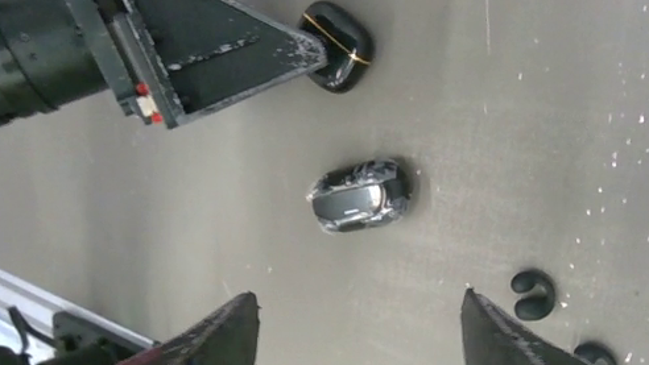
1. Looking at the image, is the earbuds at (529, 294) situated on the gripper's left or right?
right
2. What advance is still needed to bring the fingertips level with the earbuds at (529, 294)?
approximately 3.1 inches
